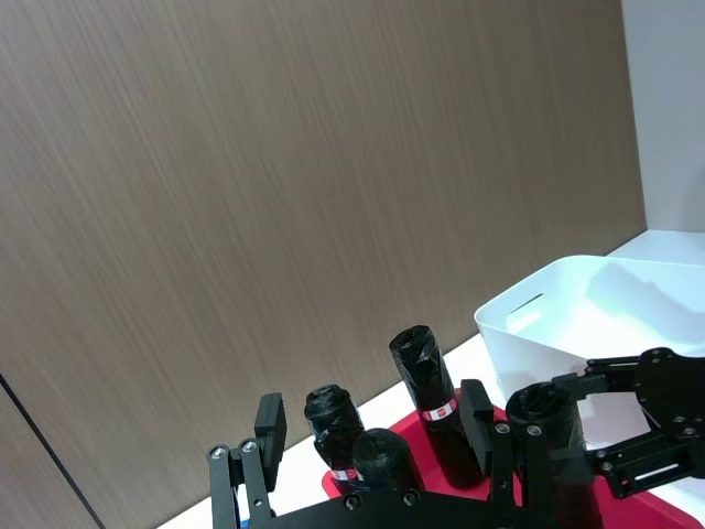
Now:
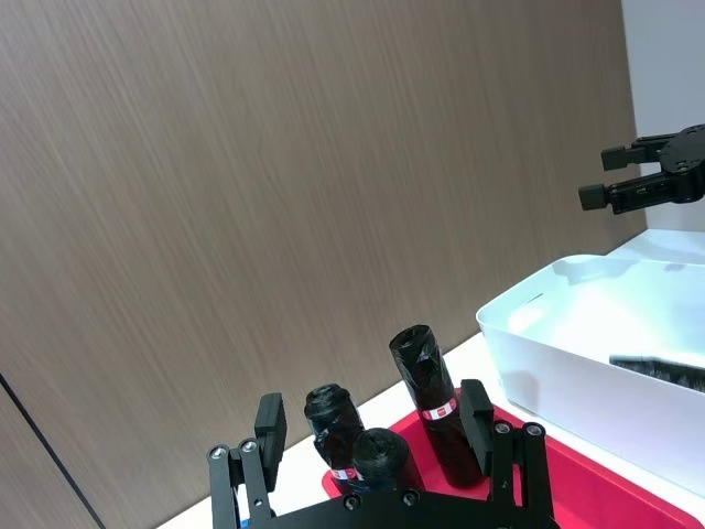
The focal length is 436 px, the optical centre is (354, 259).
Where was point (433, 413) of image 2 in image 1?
[433, 414]
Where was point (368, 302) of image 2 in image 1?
[368, 302]
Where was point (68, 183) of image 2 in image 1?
[68, 183]
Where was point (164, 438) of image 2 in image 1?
[164, 438]
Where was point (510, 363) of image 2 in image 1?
[509, 363]
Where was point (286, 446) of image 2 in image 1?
[286, 446]
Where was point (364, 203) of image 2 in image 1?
[363, 203]
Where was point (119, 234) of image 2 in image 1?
[119, 234]
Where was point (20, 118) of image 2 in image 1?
[20, 118]
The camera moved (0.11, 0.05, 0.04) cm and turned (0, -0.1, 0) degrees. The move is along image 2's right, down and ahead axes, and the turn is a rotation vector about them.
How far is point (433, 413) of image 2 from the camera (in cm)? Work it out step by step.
Match in image 1: (433, 414)
Lens distortion: small
With the camera's turn undone = (433, 414) rotated by (0, 0.1, 0) degrees = (434, 414)
Parallax in x = 434 - 433 = 1 px, too small to triangulate
Estimated depth: about 40.2 cm
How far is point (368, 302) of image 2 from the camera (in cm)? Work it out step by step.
Match in image 1: (368, 302)
Lens distortion: small
With the camera's turn undone = (368, 302) rotated by (0, 0.1, 0) degrees = (369, 302)
Parallax in x = 369 - 368 = 1 px, too small to triangulate
Estimated depth: about 59.9 cm
